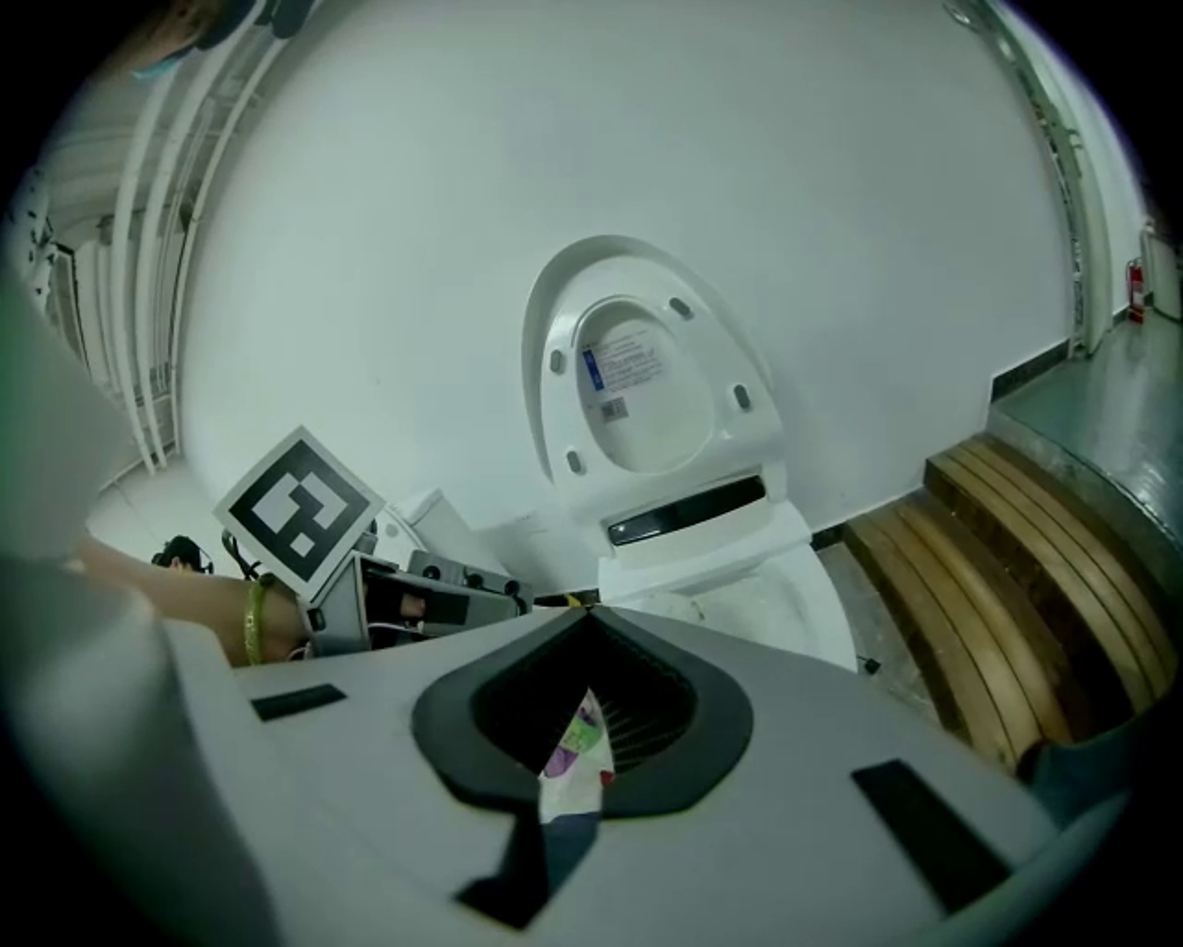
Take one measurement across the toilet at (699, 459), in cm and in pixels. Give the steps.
True size: about 39.7 cm
Opposite edges: (559, 503), (782, 434)
Apparent size = sqrt((782 - 559)^2 + (503 - 434)^2) = 233 px
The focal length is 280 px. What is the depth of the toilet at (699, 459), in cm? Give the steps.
Depth = focal length * true size / apparent size = 280 * 39.7 / 233 = 47.7 cm
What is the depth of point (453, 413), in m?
0.704
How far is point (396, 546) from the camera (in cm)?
53.8
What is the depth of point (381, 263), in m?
0.525
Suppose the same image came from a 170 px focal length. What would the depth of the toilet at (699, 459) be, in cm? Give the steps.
Depth = focal length * true size / apparent size = 170 * 39.7 / 233 = 29.0 cm
